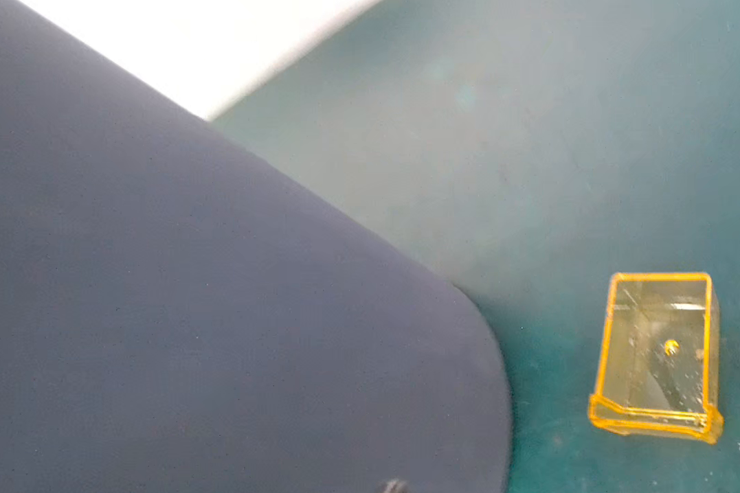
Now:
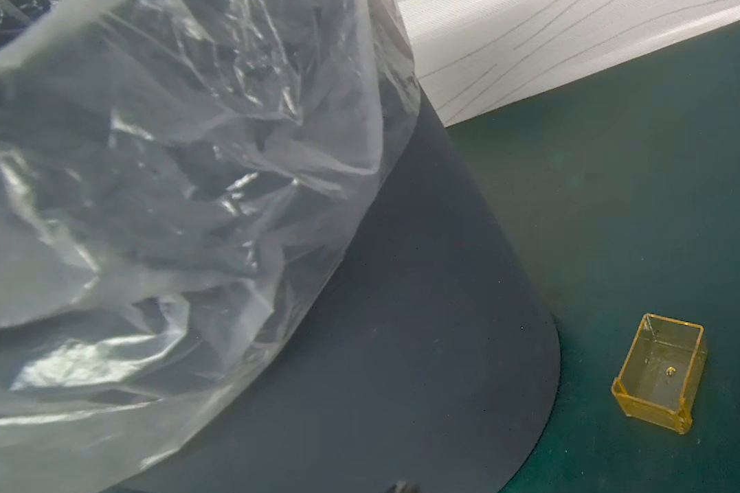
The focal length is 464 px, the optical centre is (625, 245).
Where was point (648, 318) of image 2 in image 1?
[619, 281]
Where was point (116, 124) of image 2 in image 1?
out of view
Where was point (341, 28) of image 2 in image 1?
out of view
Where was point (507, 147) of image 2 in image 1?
[365, 76]
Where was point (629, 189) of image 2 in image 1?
[547, 89]
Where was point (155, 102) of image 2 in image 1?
out of view
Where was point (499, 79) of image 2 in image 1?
out of view
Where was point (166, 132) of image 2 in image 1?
out of view
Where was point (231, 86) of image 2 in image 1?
out of view
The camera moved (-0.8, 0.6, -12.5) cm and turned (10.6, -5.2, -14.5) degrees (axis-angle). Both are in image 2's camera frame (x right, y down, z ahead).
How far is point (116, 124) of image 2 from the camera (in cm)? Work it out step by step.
Same point in image 1: out of view, so can't triangulate
Estimated depth ≈ 10.2 cm
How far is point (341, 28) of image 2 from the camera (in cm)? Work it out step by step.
Same point in image 1: out of view, so can't triangulate
Estimated depth ≈ 14.4 cm
